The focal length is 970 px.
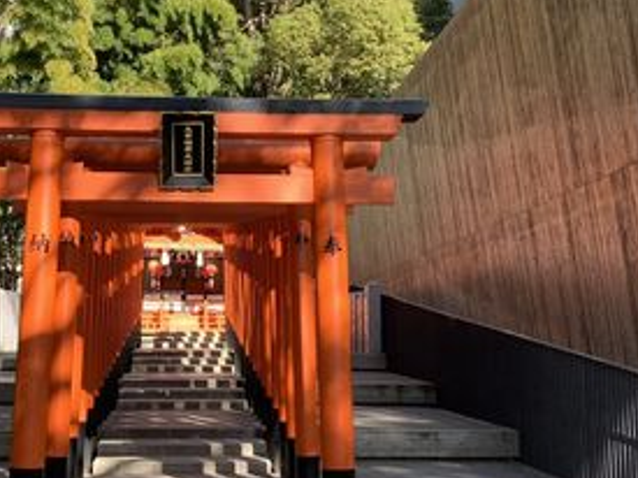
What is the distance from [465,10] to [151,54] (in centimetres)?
853

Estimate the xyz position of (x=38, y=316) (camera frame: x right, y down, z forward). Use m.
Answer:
(-1.63, 0.45, 5.48)

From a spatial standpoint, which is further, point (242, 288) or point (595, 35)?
point (242, 288)

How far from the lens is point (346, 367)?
18.6 feet

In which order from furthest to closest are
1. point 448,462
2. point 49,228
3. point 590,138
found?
1. point 590,138
2. point 448,462
3. point 49,228

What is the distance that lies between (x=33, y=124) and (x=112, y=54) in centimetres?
1585

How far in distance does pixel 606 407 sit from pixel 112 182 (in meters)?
3.82

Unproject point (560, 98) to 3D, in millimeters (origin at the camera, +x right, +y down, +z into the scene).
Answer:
(2538, -1494, 10663)

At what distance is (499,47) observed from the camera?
12430 mm

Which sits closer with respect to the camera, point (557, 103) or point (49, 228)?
point (49, 228)

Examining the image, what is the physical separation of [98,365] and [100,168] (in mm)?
2657

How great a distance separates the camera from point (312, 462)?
610cm

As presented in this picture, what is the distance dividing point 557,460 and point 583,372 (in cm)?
82

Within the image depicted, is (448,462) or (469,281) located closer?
(448,462)

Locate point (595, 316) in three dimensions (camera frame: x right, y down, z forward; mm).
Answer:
(2735, 779, 10068)

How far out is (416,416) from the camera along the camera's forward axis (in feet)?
32.4

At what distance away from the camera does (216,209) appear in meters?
6.42

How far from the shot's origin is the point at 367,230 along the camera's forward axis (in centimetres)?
1953

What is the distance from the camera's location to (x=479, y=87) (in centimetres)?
1328

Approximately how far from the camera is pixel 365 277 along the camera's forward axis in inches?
778

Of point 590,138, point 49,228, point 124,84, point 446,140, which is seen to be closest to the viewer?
point 49,228

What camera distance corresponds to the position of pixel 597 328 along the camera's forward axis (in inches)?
396

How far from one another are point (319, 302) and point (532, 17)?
6.76m
